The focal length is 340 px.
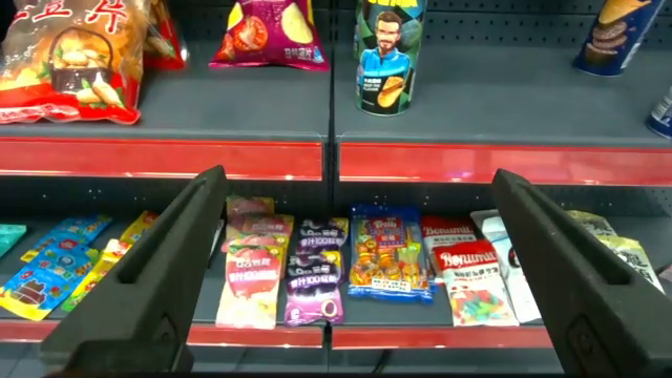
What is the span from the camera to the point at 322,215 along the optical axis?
2.643 feet

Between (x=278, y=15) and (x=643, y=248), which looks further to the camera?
(x=643, y=248)

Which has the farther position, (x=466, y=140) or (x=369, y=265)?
(x=369, y=265)

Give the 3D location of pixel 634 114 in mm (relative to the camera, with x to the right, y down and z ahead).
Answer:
(355, -95, 409)

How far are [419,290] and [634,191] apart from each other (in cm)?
62.1

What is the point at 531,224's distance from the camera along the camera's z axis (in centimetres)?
10.0

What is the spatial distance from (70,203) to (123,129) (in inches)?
26.94

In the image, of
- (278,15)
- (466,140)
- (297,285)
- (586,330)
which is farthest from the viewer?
(297,285)

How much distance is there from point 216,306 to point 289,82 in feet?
1.436

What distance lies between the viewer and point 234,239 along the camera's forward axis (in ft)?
2.350

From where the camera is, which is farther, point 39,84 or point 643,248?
point 643,248

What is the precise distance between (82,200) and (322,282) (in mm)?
661

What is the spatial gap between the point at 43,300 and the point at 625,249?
4.111 ft

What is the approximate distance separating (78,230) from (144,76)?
1.721 feet

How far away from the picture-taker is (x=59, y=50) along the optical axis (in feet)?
1.197

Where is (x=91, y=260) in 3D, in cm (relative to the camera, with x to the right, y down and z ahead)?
(-52.8, 14.4, 72.6)

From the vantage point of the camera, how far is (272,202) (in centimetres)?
79.2

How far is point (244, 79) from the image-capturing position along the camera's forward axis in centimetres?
46.0

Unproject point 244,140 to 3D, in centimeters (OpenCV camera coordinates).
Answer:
(-9.5, -5.4, 34.6)

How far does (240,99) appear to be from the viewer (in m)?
0.414

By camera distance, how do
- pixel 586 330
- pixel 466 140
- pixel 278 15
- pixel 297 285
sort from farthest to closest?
pixel 297 285 > pixel 278 15 > pixel 466 140 > pixel 586 330

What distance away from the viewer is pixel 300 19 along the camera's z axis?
45.4 centimetres

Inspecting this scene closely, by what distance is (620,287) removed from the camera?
0.076 m
